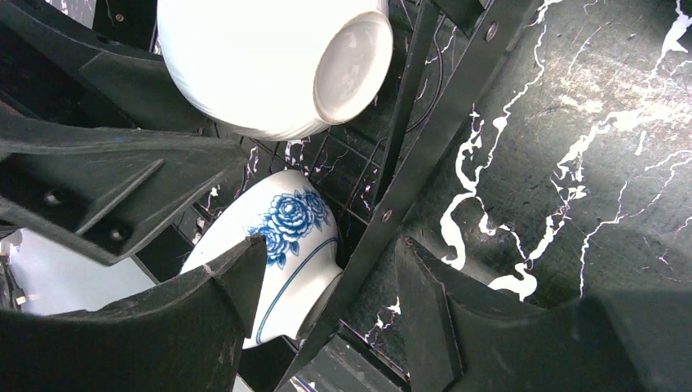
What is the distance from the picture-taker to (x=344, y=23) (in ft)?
0.455

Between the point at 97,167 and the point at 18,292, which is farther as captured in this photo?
the point at 18,292

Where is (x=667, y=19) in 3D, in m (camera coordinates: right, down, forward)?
(0.142, -0.080, 0.155)

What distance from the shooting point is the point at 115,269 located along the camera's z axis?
46.3cm

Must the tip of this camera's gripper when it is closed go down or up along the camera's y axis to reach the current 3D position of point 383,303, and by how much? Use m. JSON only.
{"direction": "down", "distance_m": 0.056}

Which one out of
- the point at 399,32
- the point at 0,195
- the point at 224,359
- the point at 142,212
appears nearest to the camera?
the point at 224,359

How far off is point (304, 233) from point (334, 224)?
0.034 metres

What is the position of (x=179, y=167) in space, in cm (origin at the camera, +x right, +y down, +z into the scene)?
(-7.4, -1.4, 15.5)

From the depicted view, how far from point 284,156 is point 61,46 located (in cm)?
14.9

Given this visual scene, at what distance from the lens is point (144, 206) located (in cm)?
16.6

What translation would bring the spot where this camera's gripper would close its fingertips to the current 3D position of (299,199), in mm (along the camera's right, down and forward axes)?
(-18, -18, 44)

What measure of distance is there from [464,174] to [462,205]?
1.9 centimetres

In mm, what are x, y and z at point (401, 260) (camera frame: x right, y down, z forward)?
(20, 22, 129)

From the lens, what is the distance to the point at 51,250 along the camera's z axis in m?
0.582

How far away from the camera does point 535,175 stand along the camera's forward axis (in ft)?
0.623

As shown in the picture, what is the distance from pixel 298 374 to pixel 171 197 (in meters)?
0.211

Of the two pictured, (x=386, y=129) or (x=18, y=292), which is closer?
(x=386, y=129)

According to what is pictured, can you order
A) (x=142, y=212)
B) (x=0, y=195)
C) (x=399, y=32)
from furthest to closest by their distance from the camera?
(x=399, y=32), (x=142, y=212), (x=0, y=195)

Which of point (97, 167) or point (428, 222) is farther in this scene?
point (428, 222)

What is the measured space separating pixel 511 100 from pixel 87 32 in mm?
231

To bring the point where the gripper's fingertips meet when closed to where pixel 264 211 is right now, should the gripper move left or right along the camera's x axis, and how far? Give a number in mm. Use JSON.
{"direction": "left", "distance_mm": 33}

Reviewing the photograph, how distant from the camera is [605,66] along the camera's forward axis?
0.553 ft

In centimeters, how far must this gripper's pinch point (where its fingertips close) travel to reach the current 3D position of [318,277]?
4.9

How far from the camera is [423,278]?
9.6 cm

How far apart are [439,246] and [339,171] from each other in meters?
0.087

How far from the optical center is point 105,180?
0.496 feet

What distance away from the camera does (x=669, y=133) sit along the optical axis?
159 millimetres
